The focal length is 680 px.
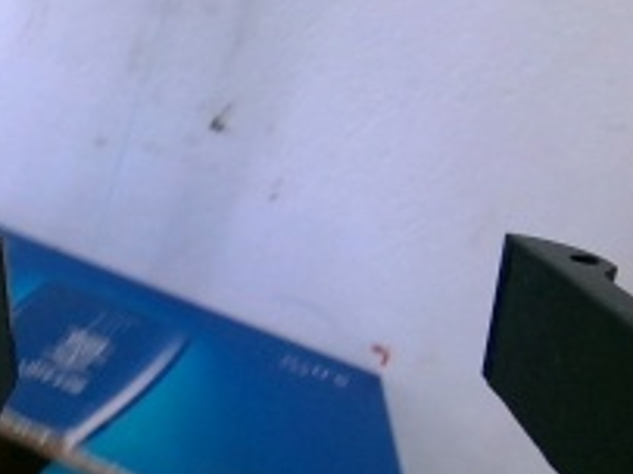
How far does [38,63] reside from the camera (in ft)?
1.027

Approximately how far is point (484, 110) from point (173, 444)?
207 mm

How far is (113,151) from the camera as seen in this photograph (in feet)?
1.053

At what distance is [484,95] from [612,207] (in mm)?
77

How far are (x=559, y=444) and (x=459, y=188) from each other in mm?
241

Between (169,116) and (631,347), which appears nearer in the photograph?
(631,347)

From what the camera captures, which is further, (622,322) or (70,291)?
(70,291)

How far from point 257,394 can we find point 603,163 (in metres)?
0.187

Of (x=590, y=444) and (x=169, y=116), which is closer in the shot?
(x=590, y=444)

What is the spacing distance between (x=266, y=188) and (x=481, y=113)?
0.102m

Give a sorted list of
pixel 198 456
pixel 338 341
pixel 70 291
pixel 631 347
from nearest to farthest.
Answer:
pixel 631 347
pixel 198 456
pixel 70 291
pixel 338 341

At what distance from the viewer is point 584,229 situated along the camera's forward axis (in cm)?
33.3

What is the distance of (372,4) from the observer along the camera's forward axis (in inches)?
12.30

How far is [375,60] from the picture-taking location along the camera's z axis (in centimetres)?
31.7

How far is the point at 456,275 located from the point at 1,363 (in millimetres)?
269

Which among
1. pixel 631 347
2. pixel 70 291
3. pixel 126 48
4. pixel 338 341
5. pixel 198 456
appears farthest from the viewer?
pixel 338 341

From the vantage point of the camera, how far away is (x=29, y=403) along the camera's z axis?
0.182 metres

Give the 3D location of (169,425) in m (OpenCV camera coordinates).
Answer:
(-0.046, 0.059, 0.207)

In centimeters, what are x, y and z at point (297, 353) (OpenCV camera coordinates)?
(-1.0, 5.5, 32.3)

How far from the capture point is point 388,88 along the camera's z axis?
31.9 cm

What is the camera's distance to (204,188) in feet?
1.068

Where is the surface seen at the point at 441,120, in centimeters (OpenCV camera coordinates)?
(5.4, -5.2, 32.2)

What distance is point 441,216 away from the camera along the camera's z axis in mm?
330
